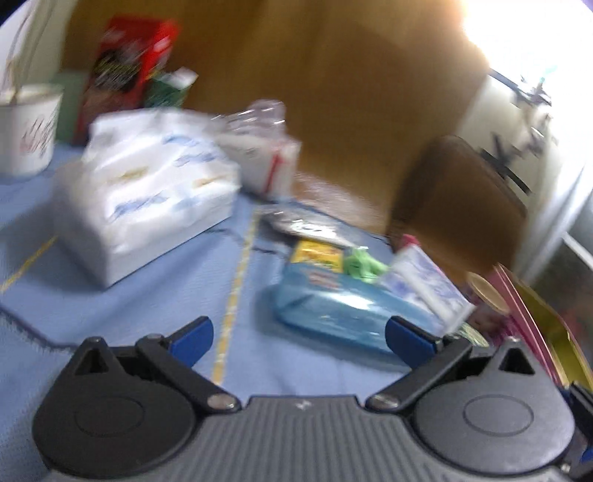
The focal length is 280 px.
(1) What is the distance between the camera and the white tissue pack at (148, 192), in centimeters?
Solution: 16.6 centimeters
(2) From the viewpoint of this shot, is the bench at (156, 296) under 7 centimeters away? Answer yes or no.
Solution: no
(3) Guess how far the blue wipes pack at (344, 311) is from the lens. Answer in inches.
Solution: 7.9 inches
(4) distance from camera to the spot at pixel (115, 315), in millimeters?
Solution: 133 millimeters
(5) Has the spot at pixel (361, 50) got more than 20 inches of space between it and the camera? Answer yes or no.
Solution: no
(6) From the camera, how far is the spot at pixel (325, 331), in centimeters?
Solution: 19.6 centimeters
